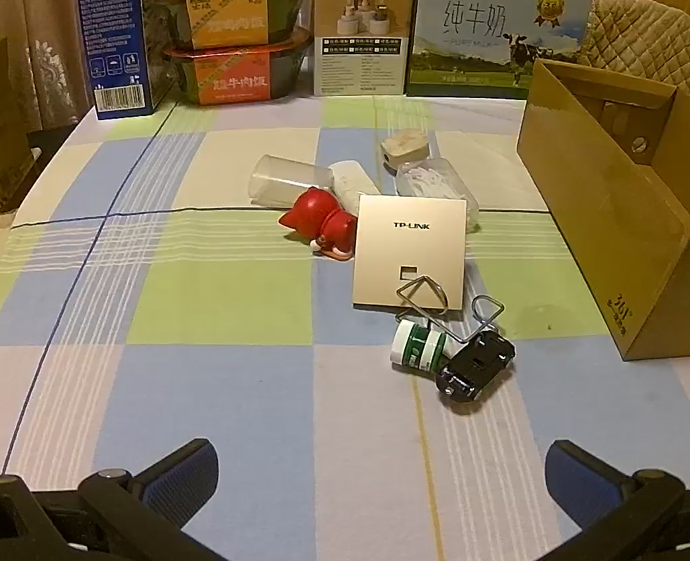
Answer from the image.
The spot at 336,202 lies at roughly 0.44 meters from the camera.
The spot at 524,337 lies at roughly 0.37 meters from the camera.
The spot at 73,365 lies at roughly 0.34 meters from the camera.
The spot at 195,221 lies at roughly 0.47 meters from the camera.
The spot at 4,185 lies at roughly 1.07 meters from the camera.
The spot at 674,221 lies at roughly 0.28 meters from the camera.
